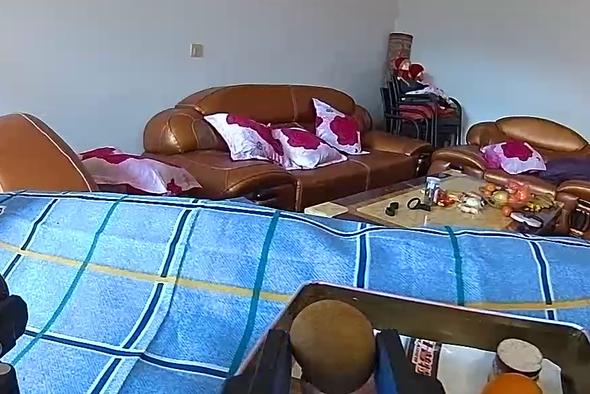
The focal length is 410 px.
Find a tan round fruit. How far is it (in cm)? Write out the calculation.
Pixel: (332, 340)
Endpoints: (293, 355), (374, 338)
Size in pixels = √((374 - 293)² + (355 - 338)²) = 83 px
True size ≈ 2.3 cm
Depth = focal length · true size / size in pixels = 410 · 2.3 / 83 = 11.4 cm
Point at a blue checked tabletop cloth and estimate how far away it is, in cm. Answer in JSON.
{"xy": [146, 294], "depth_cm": 30.3}
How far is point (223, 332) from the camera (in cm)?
28.6
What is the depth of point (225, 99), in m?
2.560
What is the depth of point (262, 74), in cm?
300.4
